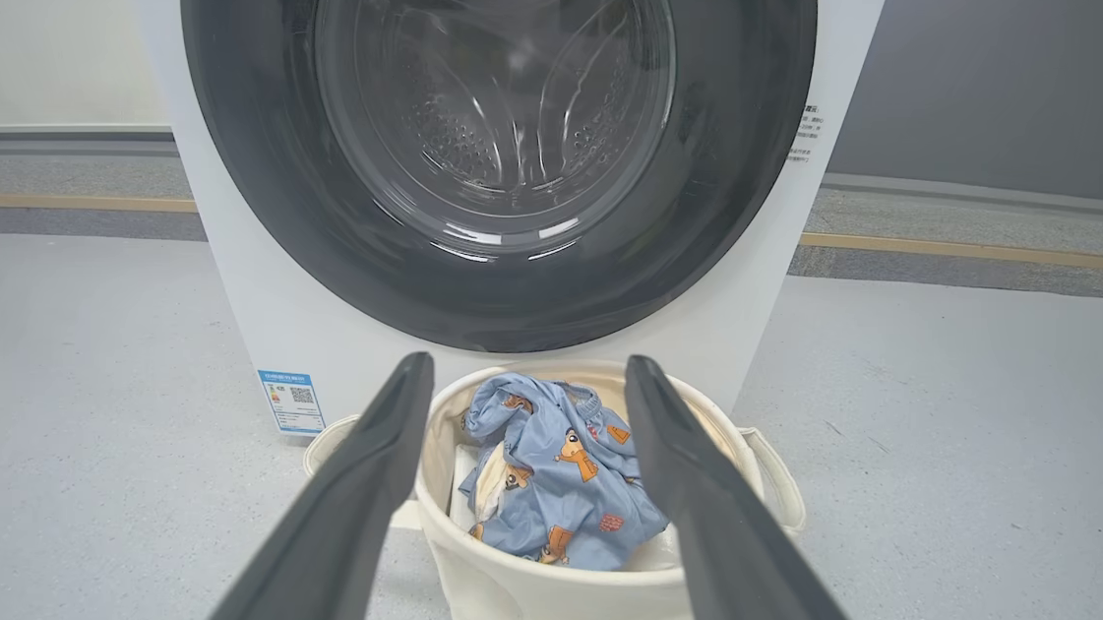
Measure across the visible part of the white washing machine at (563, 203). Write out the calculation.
True size: about 60.7 cm
Edge pixels: (197, 203), (811, 203)
Size in pixels = 811 - 197 = 614 px
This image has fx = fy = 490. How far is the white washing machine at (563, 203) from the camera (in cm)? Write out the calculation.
Distance from the camera = focal length * true size / size in pixels = 490 * 60.7 / 614 = 48.4 cm
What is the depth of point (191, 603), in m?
0.523
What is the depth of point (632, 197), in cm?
44.9
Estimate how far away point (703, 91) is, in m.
0.384
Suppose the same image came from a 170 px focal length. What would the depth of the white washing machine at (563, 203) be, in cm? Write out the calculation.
Distance from the camera = focal length * true size / size in pixels = 170 * 60.7 / 614 = 16.8 cm
